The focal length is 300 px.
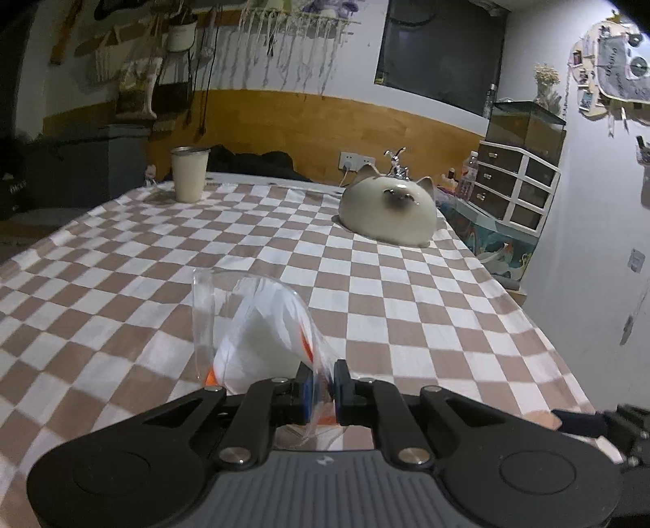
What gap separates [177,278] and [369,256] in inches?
9.96

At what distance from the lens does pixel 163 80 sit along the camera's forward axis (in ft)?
3.488

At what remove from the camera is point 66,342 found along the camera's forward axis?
0.180m

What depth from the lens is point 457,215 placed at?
3.476 feet

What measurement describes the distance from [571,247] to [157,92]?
74.23 inches

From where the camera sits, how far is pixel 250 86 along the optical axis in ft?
3.758

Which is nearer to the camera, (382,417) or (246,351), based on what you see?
(382,417)

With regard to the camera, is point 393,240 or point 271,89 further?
point 271,89

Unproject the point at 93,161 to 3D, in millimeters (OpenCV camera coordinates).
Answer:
(-1018, -593, 942)

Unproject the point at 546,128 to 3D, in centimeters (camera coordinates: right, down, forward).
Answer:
(79.7, -60.5, 74.1)

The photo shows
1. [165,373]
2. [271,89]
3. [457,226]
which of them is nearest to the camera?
[165,373]

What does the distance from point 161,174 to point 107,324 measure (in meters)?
1.444

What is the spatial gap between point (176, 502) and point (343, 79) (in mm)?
1525

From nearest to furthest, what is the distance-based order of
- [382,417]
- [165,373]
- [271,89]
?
[382,417] → [165,373] → [271,89]

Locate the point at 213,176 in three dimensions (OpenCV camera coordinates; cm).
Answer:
(-31.6, -34.1, 77.4)

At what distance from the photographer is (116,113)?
106.9cm

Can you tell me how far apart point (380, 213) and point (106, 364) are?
1.390ft

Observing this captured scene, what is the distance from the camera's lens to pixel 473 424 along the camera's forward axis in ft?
0.246

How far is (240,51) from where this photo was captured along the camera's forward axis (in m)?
1.042

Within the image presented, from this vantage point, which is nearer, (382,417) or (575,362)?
(382,417)

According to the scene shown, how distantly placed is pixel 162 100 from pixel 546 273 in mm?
1849

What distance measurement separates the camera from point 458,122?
1228mm

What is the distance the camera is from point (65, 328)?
0.192m
